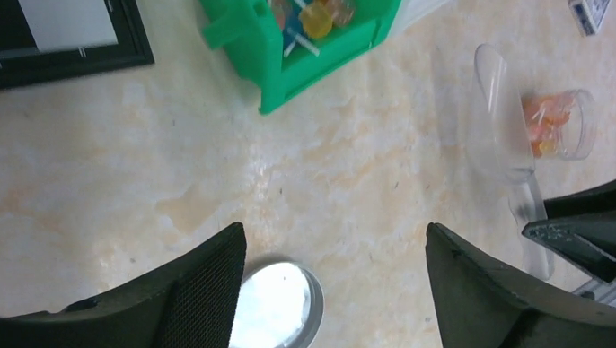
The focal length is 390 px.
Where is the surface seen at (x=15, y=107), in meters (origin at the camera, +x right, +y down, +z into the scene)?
(-0.153, -0.035, 0.215)

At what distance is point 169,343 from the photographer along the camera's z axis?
0.08 meters

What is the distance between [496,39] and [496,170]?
5.95 inches

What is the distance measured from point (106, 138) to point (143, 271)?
8.6 centimetres

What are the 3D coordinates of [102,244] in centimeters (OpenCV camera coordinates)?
(-12.3, 4.3, 24.0)

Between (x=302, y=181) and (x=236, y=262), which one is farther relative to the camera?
(x=302, y=181)

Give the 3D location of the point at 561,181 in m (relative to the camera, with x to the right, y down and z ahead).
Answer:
(0.370, 0.011, 0.537)

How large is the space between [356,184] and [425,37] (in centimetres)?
16.1

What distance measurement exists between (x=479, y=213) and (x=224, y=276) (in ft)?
1.28

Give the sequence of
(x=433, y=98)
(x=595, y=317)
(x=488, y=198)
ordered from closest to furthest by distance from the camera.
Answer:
(x=595, y=317) → (x=433, y=98) → (x=488, y=198)

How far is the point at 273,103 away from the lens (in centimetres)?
25.1

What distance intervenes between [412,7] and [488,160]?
216 millimetres

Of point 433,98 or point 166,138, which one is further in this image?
point 433,98

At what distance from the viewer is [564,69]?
0.51 meters

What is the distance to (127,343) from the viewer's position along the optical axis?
6.6 centimetres

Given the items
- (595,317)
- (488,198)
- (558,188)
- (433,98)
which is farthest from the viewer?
(558,188)

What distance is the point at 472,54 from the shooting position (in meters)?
0.41

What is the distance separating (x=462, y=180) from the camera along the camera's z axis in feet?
1.36

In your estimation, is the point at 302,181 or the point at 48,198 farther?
the point at 302,181

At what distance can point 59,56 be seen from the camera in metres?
0.20

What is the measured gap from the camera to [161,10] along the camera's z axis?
0.809 feet

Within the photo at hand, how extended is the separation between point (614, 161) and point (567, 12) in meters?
0.30

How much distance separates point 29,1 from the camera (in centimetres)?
19.7
